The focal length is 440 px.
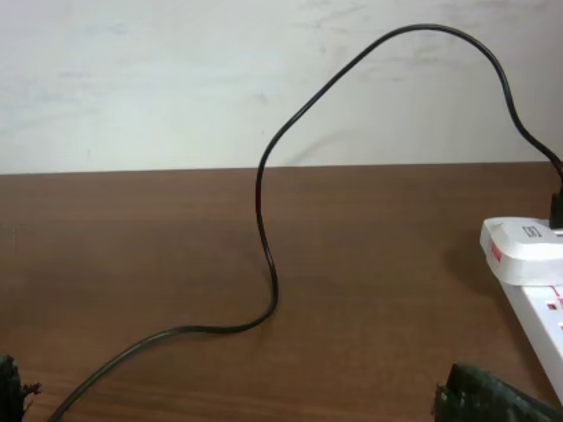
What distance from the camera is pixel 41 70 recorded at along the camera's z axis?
58.8 cm

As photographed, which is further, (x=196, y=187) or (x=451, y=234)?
(x=196, y=187)

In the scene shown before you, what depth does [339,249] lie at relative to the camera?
1.469 ft

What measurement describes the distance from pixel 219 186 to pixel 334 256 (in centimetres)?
21.7

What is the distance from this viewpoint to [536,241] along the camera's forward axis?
0.339 metres

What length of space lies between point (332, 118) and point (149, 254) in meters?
0.303

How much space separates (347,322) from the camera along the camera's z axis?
0.356 m

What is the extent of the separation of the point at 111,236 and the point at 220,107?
23.2 centimetres

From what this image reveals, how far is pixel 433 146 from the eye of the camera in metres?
0.609

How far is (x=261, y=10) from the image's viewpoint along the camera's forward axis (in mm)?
540

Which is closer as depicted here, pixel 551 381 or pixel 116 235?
pixel 551 381

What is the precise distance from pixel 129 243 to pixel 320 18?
1.143 ft

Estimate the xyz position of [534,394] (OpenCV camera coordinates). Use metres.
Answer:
(0.159, 0.116, 0.295)

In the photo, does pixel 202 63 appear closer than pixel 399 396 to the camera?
No

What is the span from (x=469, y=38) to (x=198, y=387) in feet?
1.549

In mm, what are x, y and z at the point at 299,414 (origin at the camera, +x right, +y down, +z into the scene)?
(11, 130, 283)

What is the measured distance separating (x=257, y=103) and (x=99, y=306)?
13.37 inches

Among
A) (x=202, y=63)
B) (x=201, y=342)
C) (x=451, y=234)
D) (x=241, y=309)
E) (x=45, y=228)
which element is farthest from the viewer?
(x=202, y=63)

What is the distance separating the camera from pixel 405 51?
55.4cm

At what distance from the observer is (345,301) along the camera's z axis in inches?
14.88

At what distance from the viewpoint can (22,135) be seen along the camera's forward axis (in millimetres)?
637

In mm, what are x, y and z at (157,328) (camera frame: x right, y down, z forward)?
(-102, 96, 354)

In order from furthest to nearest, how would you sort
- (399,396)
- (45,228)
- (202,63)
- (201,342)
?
(202,63), (45,228), (201,342), (399,396)
